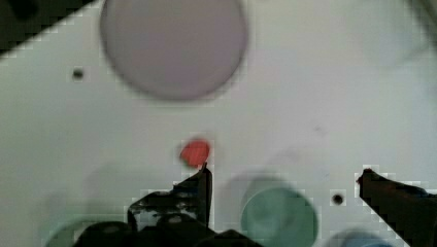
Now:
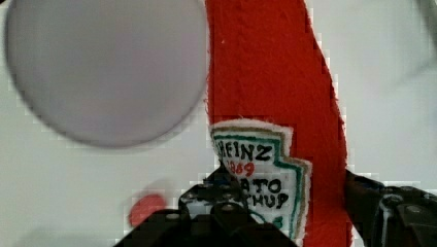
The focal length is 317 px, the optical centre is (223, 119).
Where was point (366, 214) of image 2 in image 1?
on the gripper
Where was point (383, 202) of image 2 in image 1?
on the gripper
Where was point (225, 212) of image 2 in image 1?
on the gripper
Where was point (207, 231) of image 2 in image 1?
on the gripper
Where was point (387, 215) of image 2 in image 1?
on the gripper
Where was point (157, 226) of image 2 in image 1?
on the gripper
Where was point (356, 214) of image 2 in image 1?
on the gripper
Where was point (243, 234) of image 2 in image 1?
on the gripper
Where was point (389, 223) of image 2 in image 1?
on the gripper
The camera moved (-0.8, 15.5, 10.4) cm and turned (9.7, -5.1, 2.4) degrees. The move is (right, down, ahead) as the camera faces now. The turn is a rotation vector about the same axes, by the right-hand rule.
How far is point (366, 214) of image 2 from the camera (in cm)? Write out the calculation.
Same point in image 1: it moves with the camera, so can't triangulate
Depth ≈ 13.2 cm
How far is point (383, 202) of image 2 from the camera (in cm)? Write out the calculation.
Same point in image 1: it moves with the camera, so can't triangulate
Depth ≈ 12.0 cm
